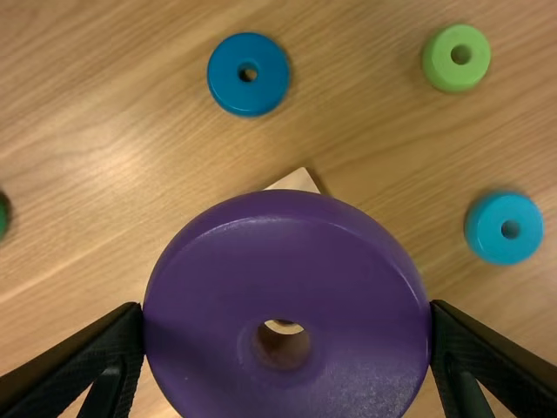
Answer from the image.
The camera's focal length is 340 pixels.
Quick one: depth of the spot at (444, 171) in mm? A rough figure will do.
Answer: 298 mm
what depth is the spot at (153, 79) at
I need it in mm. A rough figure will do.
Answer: 290 mm
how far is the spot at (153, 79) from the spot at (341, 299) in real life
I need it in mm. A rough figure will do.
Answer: 277 mm
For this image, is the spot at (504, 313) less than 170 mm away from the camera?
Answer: no
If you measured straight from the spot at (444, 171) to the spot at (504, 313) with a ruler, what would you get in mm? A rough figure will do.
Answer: 141 mm
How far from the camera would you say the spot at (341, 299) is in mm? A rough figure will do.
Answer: 80 mm
